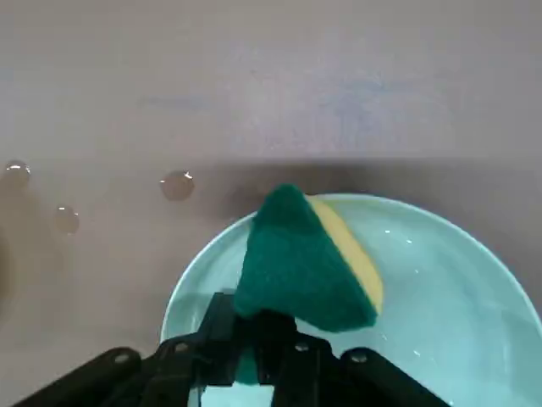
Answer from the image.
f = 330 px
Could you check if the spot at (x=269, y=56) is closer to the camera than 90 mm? No
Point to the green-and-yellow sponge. (x=301, y=263)
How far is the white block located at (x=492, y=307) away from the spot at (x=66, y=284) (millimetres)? I don't see the white block anywhere in the frame.
